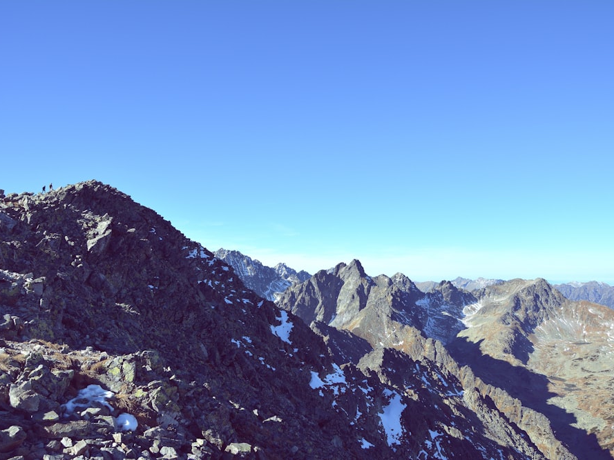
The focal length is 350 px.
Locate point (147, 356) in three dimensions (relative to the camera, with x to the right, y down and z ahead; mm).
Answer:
(-11863, 9390, 25831)

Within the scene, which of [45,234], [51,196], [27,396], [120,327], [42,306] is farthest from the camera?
[51,196]

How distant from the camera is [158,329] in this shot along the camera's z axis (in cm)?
4961

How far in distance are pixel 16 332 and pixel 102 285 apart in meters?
22.5

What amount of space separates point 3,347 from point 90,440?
12217 mm

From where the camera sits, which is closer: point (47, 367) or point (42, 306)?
point (47, 367)

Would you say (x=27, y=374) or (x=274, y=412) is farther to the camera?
(x=274, y=412)

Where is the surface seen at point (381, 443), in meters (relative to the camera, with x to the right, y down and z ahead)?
(15.38, 44.75, 74.02)

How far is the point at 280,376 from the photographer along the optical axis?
64736mm

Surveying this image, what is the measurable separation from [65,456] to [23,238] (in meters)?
42.1

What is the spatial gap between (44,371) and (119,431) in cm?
539

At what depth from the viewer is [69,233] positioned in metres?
54.1

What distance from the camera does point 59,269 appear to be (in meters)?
44.9

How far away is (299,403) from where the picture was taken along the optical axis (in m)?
59.2

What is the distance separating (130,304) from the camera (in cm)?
4902

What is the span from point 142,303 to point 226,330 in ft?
56.2

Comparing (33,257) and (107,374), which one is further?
(33,257)

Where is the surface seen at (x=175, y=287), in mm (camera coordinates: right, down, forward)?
(-22719, 9858, 60118)

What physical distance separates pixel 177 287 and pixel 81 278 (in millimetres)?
15959

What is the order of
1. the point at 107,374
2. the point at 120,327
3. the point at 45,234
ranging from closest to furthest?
1. the point at 107,374
2. the point at 120,327
3. the point at 45,234

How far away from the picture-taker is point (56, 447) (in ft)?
51.5

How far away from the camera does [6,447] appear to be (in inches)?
581

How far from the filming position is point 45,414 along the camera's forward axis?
17035mm
